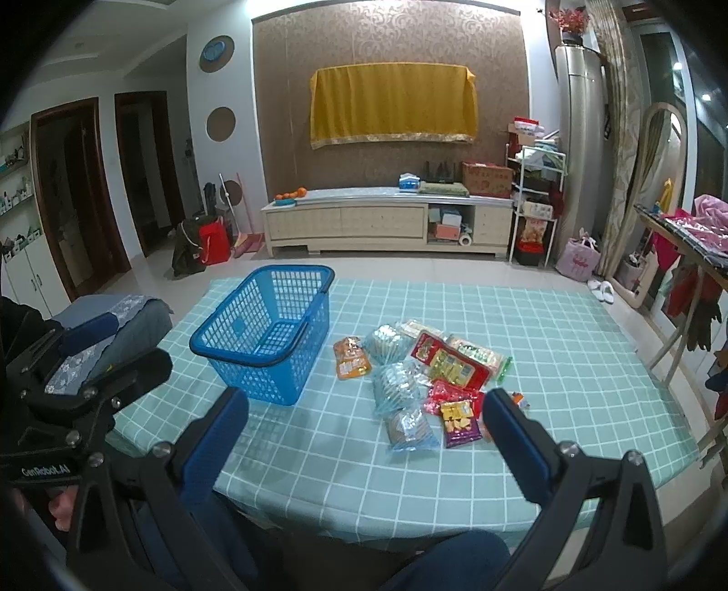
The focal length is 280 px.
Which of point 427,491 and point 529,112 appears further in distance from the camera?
point 529,112

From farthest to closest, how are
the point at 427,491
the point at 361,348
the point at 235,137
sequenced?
the point at 235,137
the point at 361,348
the point at 427,491

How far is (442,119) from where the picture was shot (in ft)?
4.97

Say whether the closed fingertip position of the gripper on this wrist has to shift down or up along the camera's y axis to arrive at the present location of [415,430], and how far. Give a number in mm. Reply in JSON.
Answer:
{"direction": "down", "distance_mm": 127}

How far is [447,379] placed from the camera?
42.8 centimetres

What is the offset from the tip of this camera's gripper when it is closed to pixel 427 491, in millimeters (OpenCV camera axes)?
(75, 191, 158)

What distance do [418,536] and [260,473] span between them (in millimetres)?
222

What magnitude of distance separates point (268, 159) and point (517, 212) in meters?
1.88

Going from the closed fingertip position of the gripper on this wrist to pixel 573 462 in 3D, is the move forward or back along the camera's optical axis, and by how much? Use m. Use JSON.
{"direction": "back", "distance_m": 0.075}

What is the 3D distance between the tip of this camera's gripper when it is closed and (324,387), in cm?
33.3

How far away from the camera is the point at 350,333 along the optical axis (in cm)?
55.3

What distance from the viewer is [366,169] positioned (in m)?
1.86

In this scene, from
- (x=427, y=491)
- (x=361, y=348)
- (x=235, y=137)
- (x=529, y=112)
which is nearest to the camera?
(x=427, y=491)

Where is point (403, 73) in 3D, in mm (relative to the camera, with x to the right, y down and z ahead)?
(254, -1575, 1351)

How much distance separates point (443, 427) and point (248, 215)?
229.7 cm

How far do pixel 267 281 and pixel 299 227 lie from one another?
1379mm

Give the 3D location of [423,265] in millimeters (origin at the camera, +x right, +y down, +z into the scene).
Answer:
(364, -274, 1709)

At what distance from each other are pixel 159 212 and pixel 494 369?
14.432 ft

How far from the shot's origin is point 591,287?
55.37 inches

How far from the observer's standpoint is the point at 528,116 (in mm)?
1411

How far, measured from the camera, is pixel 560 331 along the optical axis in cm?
50.7

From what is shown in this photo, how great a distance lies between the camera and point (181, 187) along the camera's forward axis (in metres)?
2.79

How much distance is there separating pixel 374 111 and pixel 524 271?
147.5 cm

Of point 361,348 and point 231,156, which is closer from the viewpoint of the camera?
point 361,348

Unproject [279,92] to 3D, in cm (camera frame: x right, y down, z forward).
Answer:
(-64.6, -162.4, 153.9)

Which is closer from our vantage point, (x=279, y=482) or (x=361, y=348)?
(x=279, y=482)

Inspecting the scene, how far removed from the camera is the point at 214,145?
177.7 cm
